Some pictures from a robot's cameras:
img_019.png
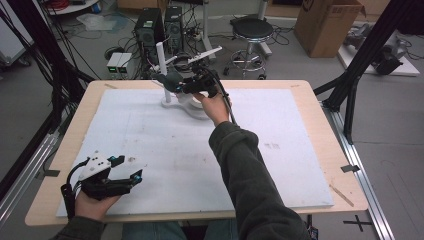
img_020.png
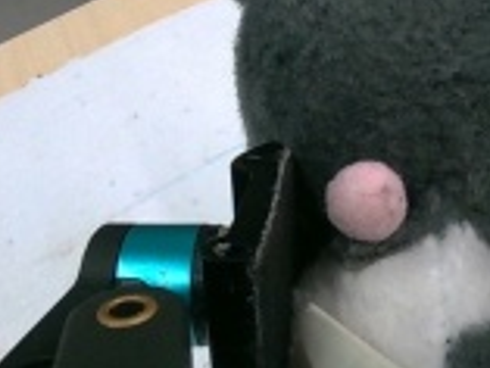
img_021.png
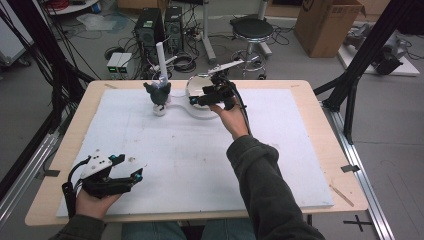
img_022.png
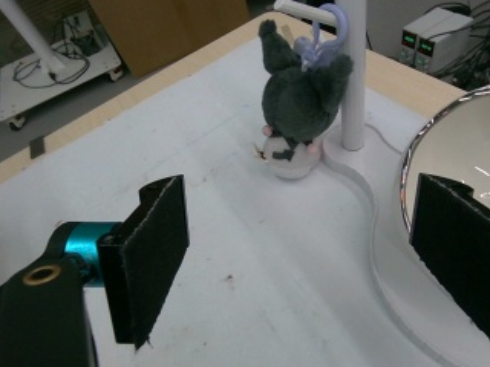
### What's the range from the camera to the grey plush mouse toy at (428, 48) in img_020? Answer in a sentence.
The distance from the camera to the grey plush mouse toy at (428, 48) in img_020 is 3 inches.

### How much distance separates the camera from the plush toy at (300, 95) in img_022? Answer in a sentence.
The plush toy at (300, 95) in img_022 has a depth from the camera of 10 inches.

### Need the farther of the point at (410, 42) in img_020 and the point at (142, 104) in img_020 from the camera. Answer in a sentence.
As for the point at (410, 42) in img_020 and the point at (142, 104) in img_020, the farther away is the point at (142, 104) in img_020.

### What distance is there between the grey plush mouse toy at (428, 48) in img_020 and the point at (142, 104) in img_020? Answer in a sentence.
The distance of the grey plush mouse toy at (428, 48) in img_020 from the point at (142, 104) in img_020 is about 13 inches.

